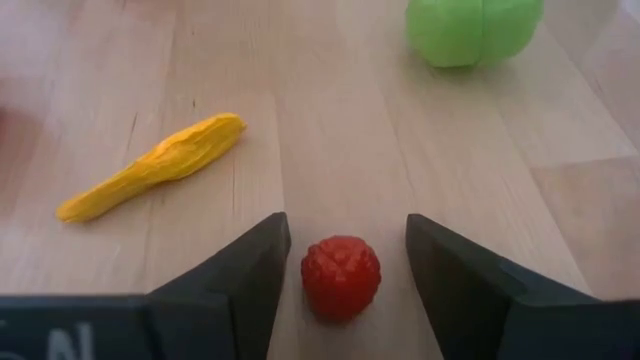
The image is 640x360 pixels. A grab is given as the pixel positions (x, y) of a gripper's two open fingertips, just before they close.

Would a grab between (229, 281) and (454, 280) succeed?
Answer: Yes

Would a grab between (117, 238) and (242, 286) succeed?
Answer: No

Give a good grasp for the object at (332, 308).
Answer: [[271, 253], [410, 307]]

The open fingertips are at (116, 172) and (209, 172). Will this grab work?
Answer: No

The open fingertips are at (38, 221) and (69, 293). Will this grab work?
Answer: No

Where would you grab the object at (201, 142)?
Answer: [[146, 141], [181, 208]]

